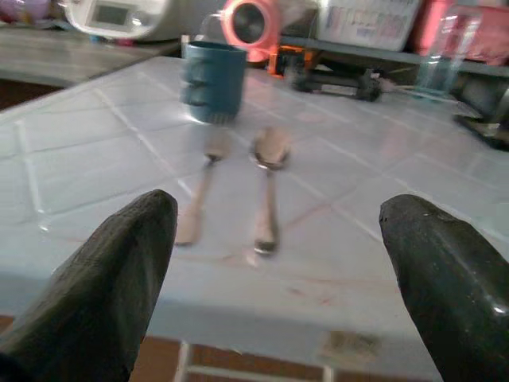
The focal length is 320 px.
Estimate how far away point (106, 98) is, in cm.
47.2
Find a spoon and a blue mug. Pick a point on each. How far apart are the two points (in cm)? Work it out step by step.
Spoon: at (271, 145), depth ~ 34.2 cm
Blue mug: at (215, 68), depth ~ 37.0 cm
Difference in the image plane ~ 11.2 cm
Depth difference = 37.0 - 34.2 = 2.8 cm
Distance = sqrt(difference in the image plane**2 + depth difference**2) = sqrt(11.2**2 + 2.8**2) = 11.5 cm
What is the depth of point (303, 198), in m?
0.287
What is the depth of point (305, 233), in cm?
24.3
